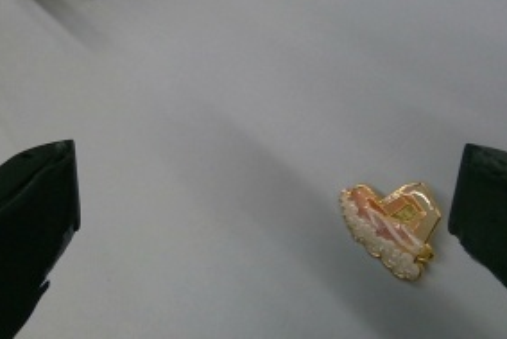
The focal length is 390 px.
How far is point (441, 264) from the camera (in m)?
0.133
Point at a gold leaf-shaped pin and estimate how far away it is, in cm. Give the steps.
Pixel: (391, 221)
Endpoints: (351, 234), (433, 231)
Apparent size = √((433 − 351)² + (234 − 231)²) = 82 px
Real size ≈ 2.8 cm
Depth = focal length × real size ÷ apparent size = 390 × 2.8 ÷ 82 = 13.3 cm
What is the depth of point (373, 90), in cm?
16.8
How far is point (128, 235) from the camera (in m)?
0.177
